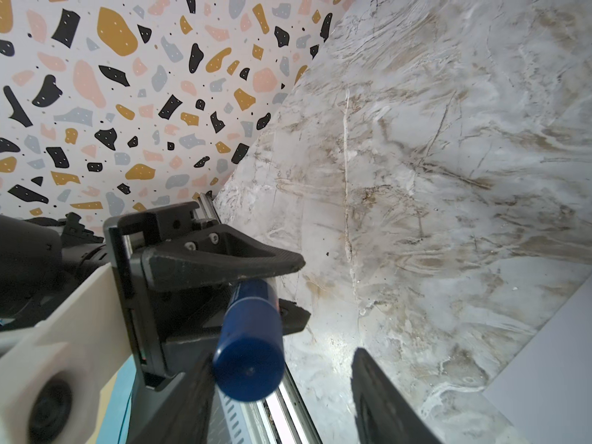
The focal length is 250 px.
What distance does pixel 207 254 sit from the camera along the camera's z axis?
0.13 metres

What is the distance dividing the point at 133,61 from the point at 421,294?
0.60 meters

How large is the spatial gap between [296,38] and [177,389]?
675 millimetres

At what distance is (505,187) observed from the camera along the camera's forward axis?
0.906 feet

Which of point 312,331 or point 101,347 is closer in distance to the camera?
point 101,347

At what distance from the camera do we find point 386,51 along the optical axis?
0.43 metres

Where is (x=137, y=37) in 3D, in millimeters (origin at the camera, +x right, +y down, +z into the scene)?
(-293, -319, 444)

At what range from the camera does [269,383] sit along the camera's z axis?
87mm

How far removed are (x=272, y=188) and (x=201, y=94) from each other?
0.870 ft

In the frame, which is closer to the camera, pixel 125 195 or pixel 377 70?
pixel 377 70

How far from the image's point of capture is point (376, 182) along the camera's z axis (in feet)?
1.21

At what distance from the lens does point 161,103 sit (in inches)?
20.34

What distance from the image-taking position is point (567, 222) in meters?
0.24

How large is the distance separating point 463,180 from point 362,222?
0.13m

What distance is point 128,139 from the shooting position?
52.2 cm

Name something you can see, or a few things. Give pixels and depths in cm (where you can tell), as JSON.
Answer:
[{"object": "blue glue stick", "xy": [251, 337], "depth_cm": 8.5}, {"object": "pale grey-lavender envelope", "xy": [587, 346]}]

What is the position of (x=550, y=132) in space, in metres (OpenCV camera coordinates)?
(0.259, -0.086, 0.269)

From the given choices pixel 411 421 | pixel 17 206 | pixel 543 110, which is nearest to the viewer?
pixel 411 421
